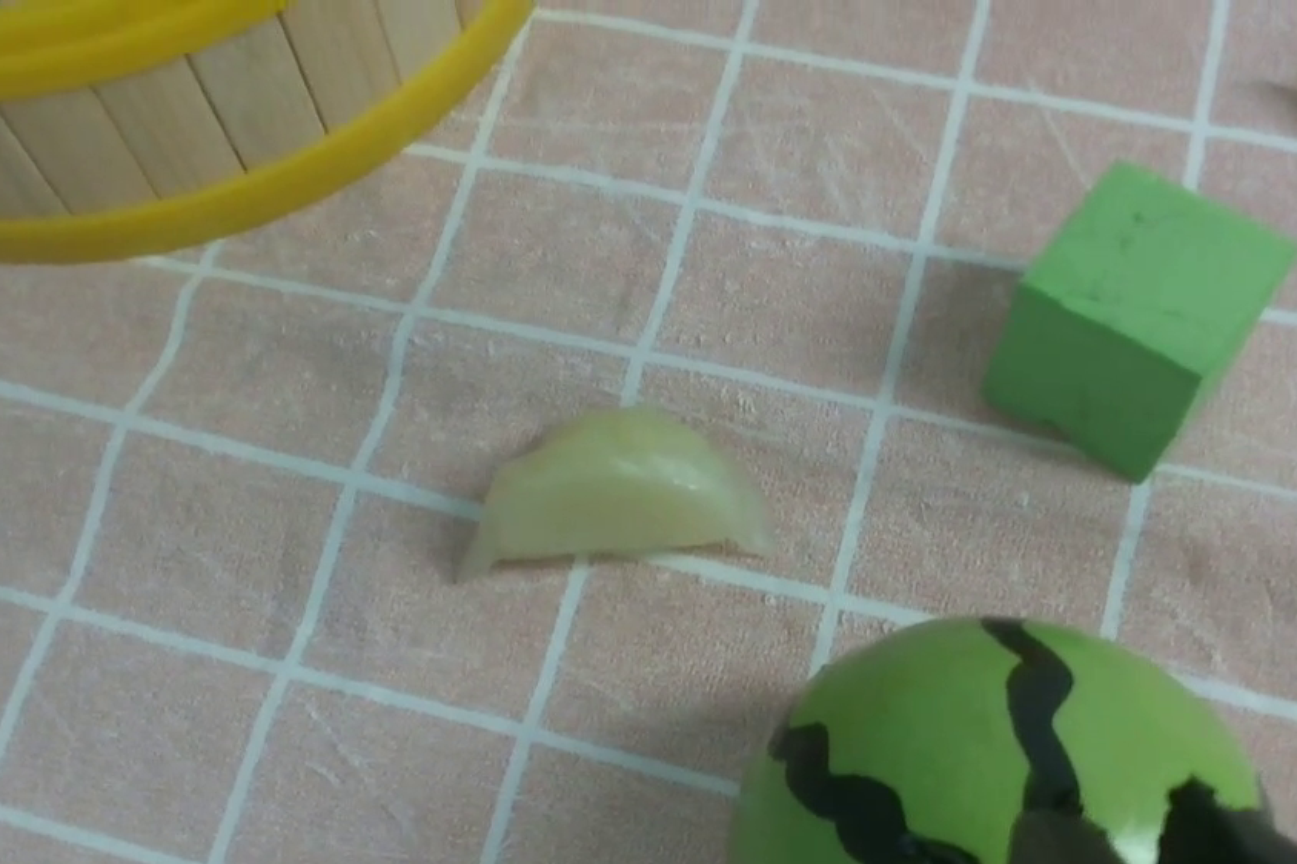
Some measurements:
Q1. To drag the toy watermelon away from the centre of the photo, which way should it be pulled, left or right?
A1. right

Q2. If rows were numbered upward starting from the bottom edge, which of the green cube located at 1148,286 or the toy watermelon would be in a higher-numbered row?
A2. the green cube

